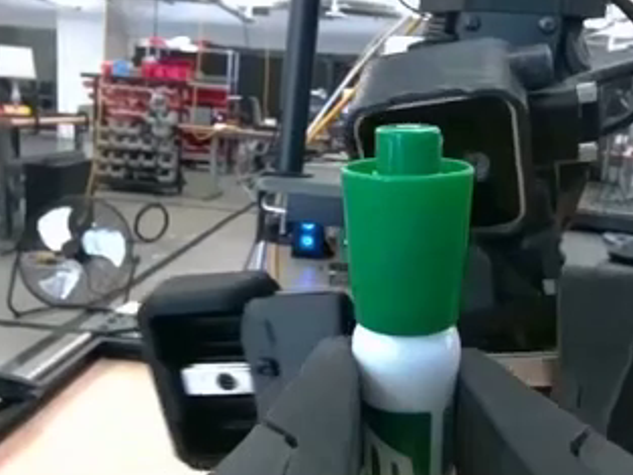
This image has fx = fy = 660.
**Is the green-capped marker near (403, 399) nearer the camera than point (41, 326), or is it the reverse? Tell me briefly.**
The green-capped marker near (403, 399), it seems.

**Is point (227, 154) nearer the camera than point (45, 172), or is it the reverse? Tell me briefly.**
Point (45, 172), it seems.

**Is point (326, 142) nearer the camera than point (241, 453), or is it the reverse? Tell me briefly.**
Point (241, 453), it seems.

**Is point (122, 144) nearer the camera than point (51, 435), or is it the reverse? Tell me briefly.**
Point (51, 435), it seems.

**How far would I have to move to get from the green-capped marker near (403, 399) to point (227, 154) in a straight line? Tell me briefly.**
Looks like 5.74 m.

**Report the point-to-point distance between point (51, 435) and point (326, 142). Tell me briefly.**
I get 0.80 m.

